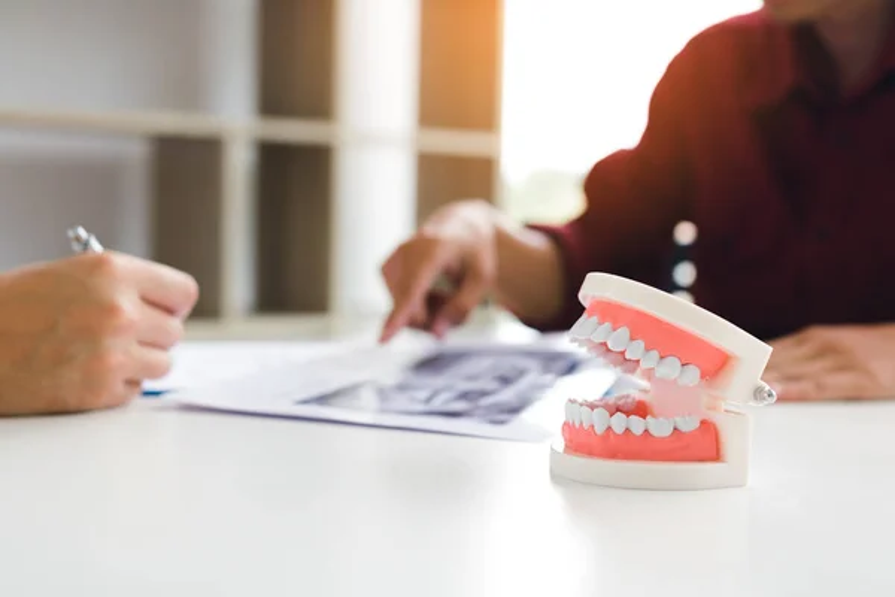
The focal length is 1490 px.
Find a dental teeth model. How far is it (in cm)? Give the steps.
Pixel: (670, 396)
Endpoints: (643, 285), (679, 488)
Size in pixels = sqrt((679 - 643)^2 + (488 - 285)^2) = 206 px
Physical size: about 8.2 cm
Depth = focal length * physical size / size in pixels = 1490 * 8.2 / 206 = 59.3 cm
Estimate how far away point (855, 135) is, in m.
0.99
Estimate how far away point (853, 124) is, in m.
0.99
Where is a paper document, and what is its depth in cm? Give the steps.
Pixel: (415, 390)
Endpoints: (170, 396), (612, 384)
Size in pixels = sqrt((612 - 170)^2 + (396 - 384)^2) = 442 px
Physical size: about 22.9 cm
Depth = focal length * physical size / size in pixels = 1490 * 22.9 / 442 = 77.2 cm
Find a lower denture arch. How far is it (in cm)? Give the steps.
Pixel: (639, 438)
Endpoints: (563, 424), (719, 448)
Size in pixels = sqrt((719 - 563)^2 + (448 - 424)^2) = 158 px
Physical size: about 6.3 cm
Depth = focal length * physical size / size in pixels = 1490 * 6.3 / 158 = 59.4 cm
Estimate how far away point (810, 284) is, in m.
1.03
